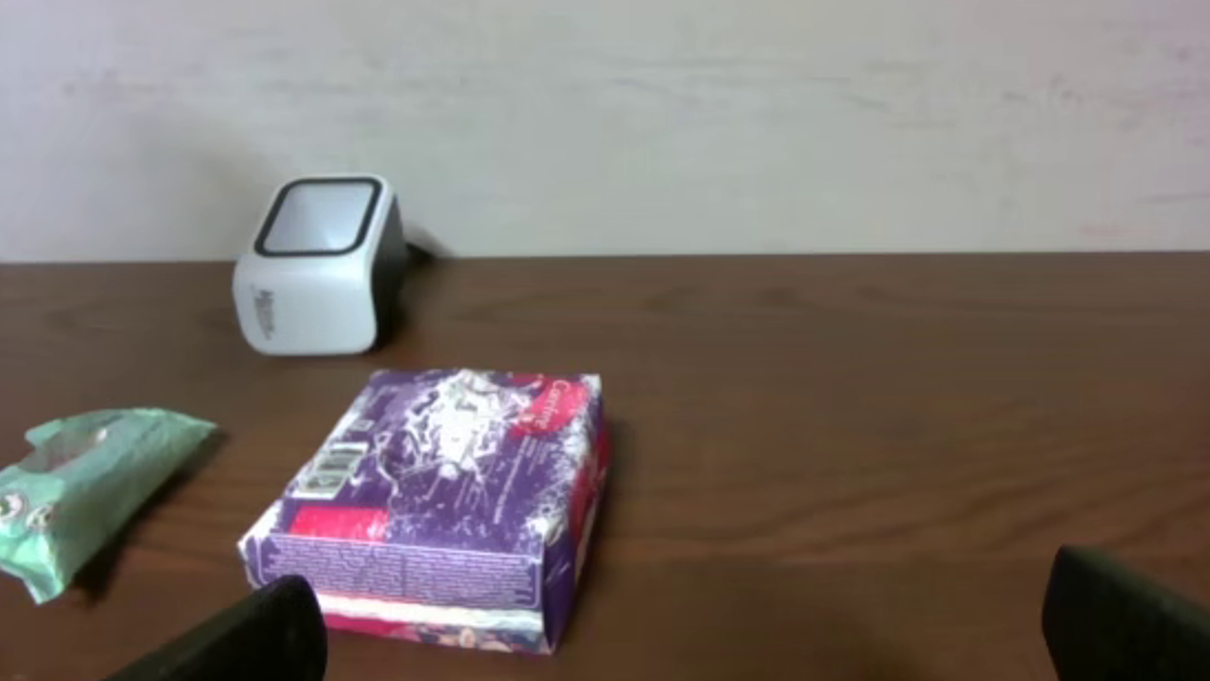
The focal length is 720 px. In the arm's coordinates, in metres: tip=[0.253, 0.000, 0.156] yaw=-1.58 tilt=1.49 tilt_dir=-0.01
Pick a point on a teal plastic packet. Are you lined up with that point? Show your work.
Teal plastic packet: at (49, 509)
Where the gripper would land if lowered straight down: below the image
Offset right in the image ~ -0.252 m
Offset up in the image ~ 0.155 m
Image right, in the arm's axes = (cos(yaw), sin(yaw)) = (cos(-1.58), sin(-1.58)) = (-0.009, -1.000)
Image up, in the arm's axes = (-sin(yaw), cos(yaw)) = (1.000, -0.009)
Move = offset right * image right + offset up * image up = -0.252 * (-0.009, -1.000) + 0.155 * (1.000, -0.009) = (0.157, 0.251) m
New position = tip + move = (0.253, 0.000) + (0.157, 0.251) = (0.410, 0.251) m
Distance to move = sqrt(0.157**2 + 0.251**2) = 0.296 m
Lined up (within 0.02 m)? 0.296 >= 0.02, so no
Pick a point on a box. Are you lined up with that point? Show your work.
Box: at (430, 522)
Where the gripper would land if lowered straight down: below the image
Offset right in the image ~ -0.087 m
Offset up in the image ~ 0.132 m
Image right, in the arm's axes = (cos(yaw), sin(yaw)) = (cos(-1.58), sin(-1.58)) = (-0.009, -1.000)
Image up, in the arm's axes = (-sin(yaw), cos(yaw)) = (1.000, -0.009)
Move = offset right * image right + offset up * image up = -0.087 * (-0.009, -1.000) + 0.132 * (1.000, -0.009) = (0.133, 0.086) m
New position = tip + move = (0.253, 0.000) + (0.133, 0.086) = (0.386, 0.086) m
Distance to move = sqrt(0.133**2 + 0.086**2) = 0.158 m
Lined up (within 0.02 m)? 0.158 >= 0.02, so no
